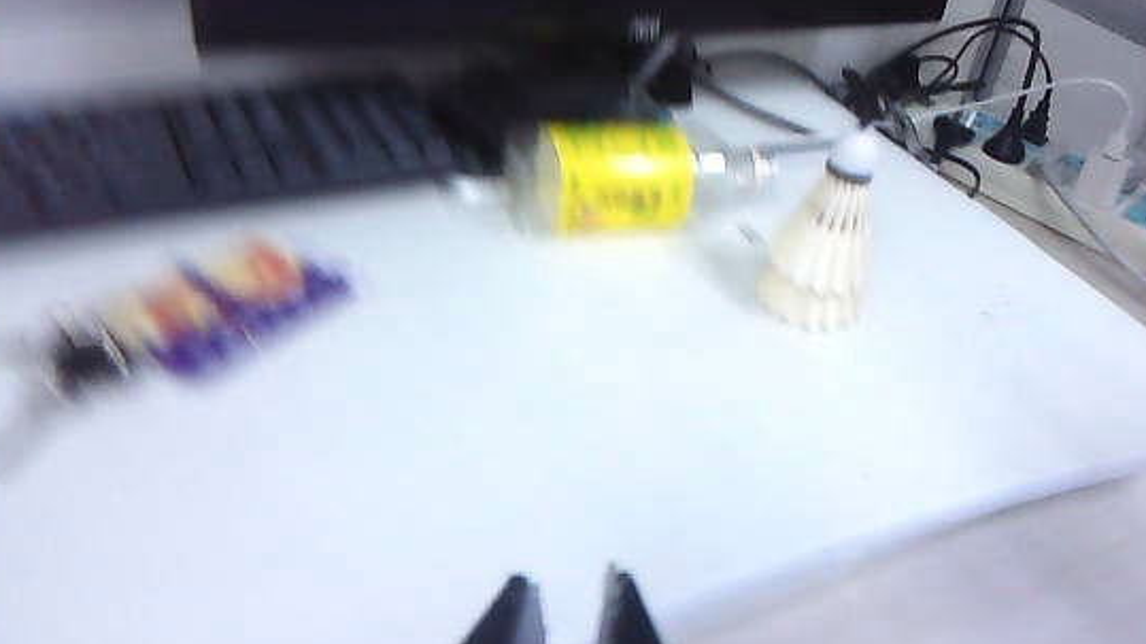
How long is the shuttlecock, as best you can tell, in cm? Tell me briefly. The longest visible dimension of the shuttlecock is 10.4 centimeters.
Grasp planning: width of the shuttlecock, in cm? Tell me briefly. A grasp on the shuttlecock requires a jaw opening of about 4.5 centimeters.
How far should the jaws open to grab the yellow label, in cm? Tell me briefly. The real width of the yellow label is roughly 8.2 centimeters.
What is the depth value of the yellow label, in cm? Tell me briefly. The yellow label has a depth from the camera of 56.5 centimeters.
